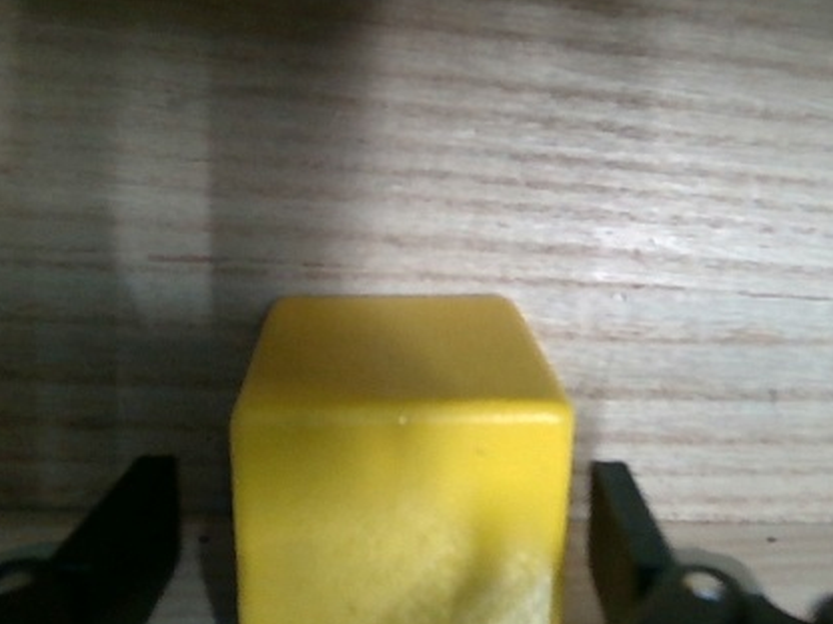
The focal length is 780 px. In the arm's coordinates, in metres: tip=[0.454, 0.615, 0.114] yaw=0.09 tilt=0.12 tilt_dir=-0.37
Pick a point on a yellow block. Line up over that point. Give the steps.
Yellow block: at (401, 483)
Going straight down, the gripper lands at: (390, 486)
Gap right in the picture ≈ 0.000 m
Gap up in the picture ≈ 0.026 m
Picture right, in the arm's axes = (cos(yaw), sin(yaw)) = (cos(0.09), sin(0.09)) = (0.996, 0.090)
Picture up, in the arm's axes = (-sin(yaw), cos(yaw)) = (-0.090, 0.996)
Move = gap right * picture right + gap up * picture up = 0.000 * (0.996, 0.090) + 0.026 * (-0.090, 0.996) = (-0.002, 0.026) m
Target = tip + move = (0.454, 0.615) + (-0.002, 0.026) = (0.452, 0.641) m
Distance to move = sqrt((-0.002)^2 + 0.026^2) = 0.026 m
Lined up before the move (within 0.02 m)? 0.026 >= 0.02, so no
